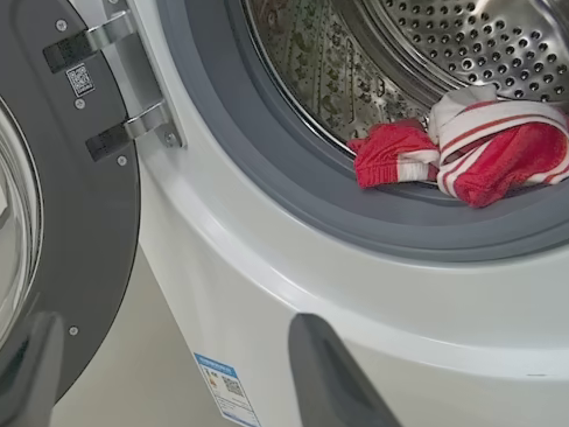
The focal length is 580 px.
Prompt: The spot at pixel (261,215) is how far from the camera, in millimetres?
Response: 442 mm.

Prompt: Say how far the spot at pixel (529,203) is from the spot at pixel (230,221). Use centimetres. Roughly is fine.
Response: 21 cm.

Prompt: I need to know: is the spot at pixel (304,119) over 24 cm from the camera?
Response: Yes.

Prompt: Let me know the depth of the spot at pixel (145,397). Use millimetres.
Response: 733 mm.

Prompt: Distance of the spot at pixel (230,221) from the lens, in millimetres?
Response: 464 mm.

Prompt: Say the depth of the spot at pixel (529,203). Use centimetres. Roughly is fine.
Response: 36 cm.

